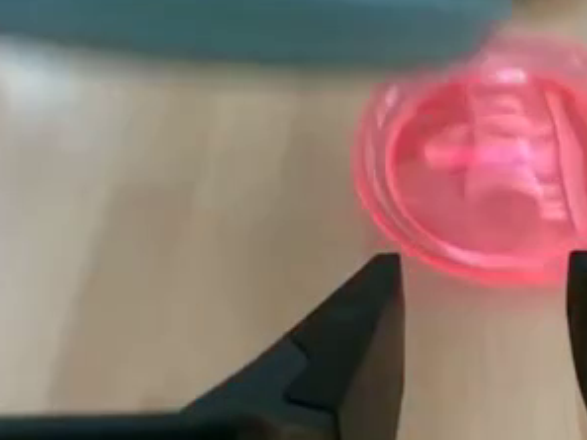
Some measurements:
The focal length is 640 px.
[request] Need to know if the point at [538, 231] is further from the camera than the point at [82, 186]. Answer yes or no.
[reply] No
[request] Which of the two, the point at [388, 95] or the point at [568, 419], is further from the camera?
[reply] The point at [388, 95]
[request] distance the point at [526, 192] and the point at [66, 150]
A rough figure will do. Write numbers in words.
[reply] Twenty-six centimetres
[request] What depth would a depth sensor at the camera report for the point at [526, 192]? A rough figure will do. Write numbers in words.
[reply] Thirty-one centimetres
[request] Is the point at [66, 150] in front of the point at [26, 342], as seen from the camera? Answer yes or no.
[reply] No
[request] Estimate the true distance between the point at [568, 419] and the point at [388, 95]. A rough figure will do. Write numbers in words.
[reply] Twenty centimetres
